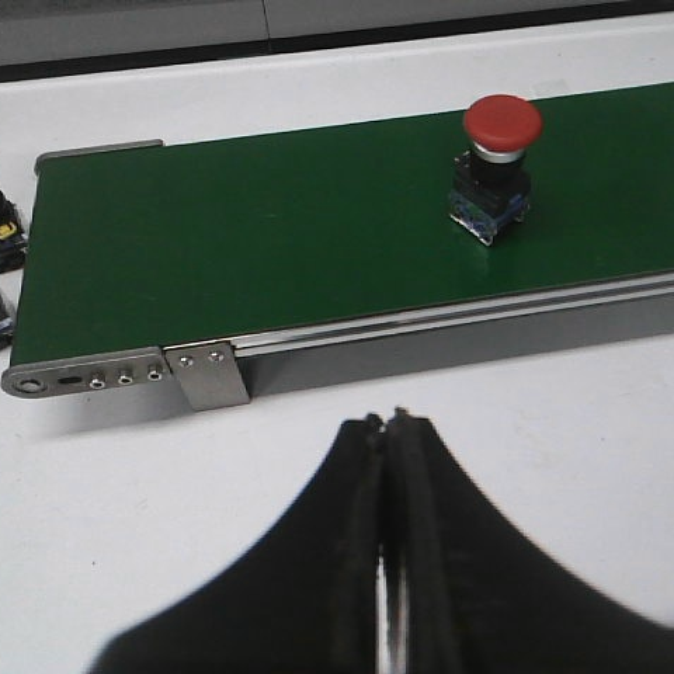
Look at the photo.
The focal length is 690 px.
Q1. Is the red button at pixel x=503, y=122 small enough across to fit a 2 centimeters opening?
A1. No.

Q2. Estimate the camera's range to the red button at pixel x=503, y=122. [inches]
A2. 13.7

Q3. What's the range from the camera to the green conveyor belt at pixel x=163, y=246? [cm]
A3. 39.5

